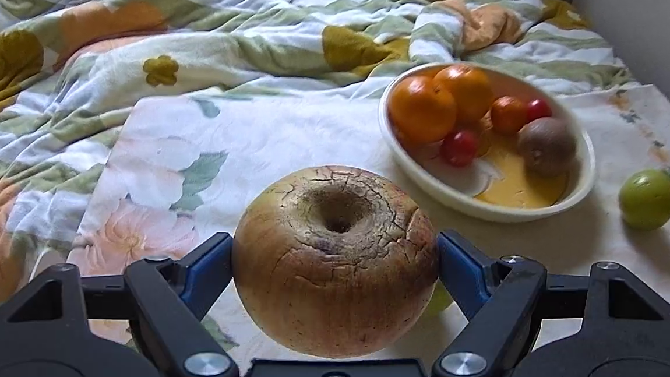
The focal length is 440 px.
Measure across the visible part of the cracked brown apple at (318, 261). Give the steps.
Real size ~ 6.0 cm
Endpoints: (232, 263), (437, 260)
Apparent size = sqrt((437 - 232)**2 + (263 - 260)**2) = 205 px
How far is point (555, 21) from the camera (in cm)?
104.6
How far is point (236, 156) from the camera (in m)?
0.347
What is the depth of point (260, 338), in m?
0.234
